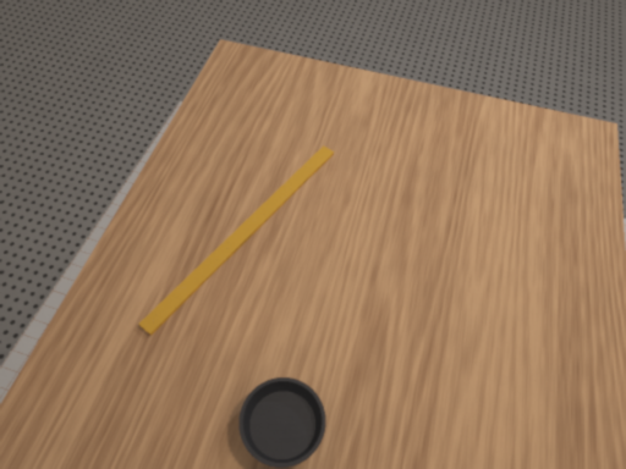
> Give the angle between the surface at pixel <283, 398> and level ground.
Around 0°.
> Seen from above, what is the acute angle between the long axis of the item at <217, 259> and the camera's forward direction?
Around 34°.
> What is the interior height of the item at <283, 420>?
Around 0.011 m.
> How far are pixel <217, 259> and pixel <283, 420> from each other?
Around 0.135 m.
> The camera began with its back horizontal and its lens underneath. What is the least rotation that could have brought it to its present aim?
Around 33°.
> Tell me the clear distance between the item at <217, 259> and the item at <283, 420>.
Around 0.088 m.
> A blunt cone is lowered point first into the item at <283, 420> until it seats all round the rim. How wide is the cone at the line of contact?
Around 0.051 m.
